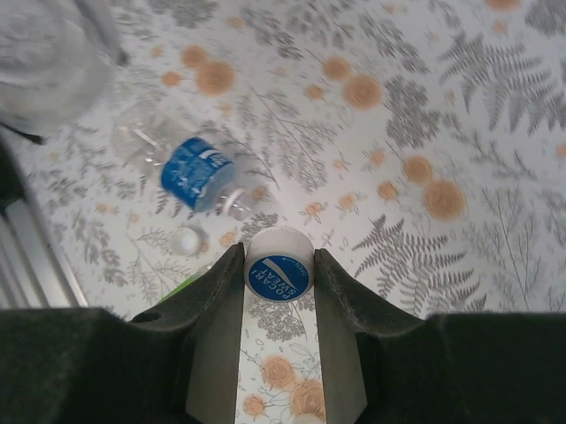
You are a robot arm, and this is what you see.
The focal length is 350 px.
- Tell me the distance between the loose cap at [186, 240] and the blue-label bottle at [196, 172].
A) 4.0 centimeters
B) 8.0 centimeters
- B)
- Estimate the real-world distance between the white bottle cap at [278, 276] and the spot at pixel [547, 19].
A) 133.5 centimeters
B) 92.6 centimeters
C) 64.2 centimeters
D) 44.5 centimeters
- D)
- What's the camera depth reading for the loose cap at [186, 240]?
A) 16.9 centimeters
B) 7.9 centimeters
C) 36.2 centimeters
- C)
- What is the distance between the camera and the spot at pixel [547, 19]?
A) 57.6 centimeters
B) 37.9 centimeters
- B)
- What's the camera depth reading for the blue-label bottle at [196, 172]?
A) 7.3 centimeters
B) 15.4 centimeters
C) 68.3 centimeters
D) 32.4 centimeters
- D)
- Say whether the spot at pixel [94, 141] sits closer to the lens than the white bottle cap at [278, 276] does.
A) No
B) Yes
- A)
- What depth does the camera see the spot at pixel [379, 356] at?
A) 2.7 centimeters
B) 5.1 centimeters
- B)
- What depth does the camera see the spot at pixel [203, 235] at?
A) 24.4 centimeters
B) 57.6 centimeters
C) 37.5 centimeters
- C)
